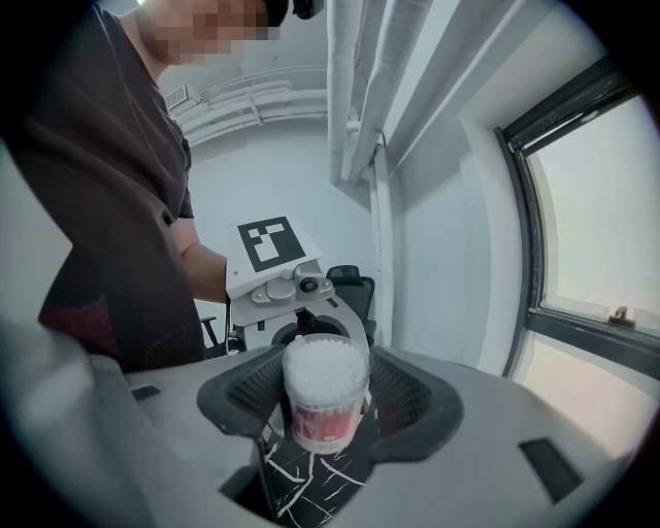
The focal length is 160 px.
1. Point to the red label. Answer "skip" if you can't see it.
<322, 414>
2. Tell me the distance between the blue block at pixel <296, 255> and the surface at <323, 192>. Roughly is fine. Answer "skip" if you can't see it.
skip
